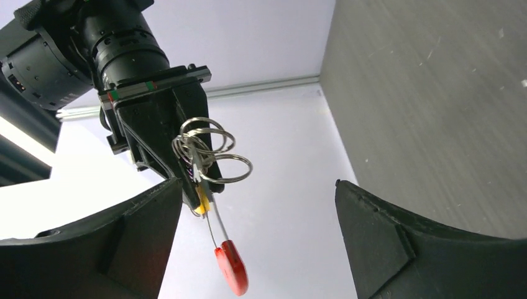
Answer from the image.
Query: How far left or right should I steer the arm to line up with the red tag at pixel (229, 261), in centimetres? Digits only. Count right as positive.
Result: -1.7
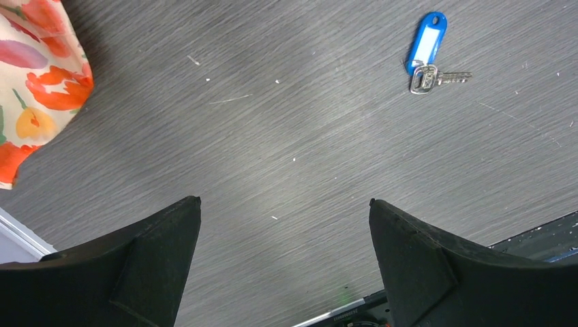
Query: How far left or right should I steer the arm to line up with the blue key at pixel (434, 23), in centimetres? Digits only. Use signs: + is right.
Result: +11.4
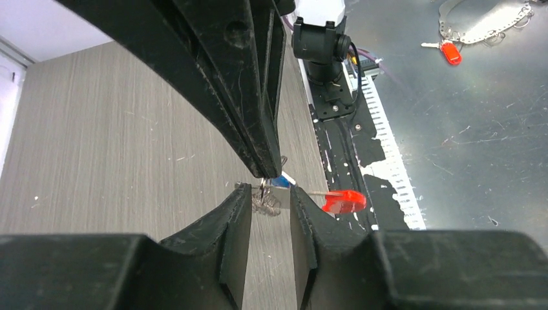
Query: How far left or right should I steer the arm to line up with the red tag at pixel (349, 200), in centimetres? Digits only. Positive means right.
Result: +5.2
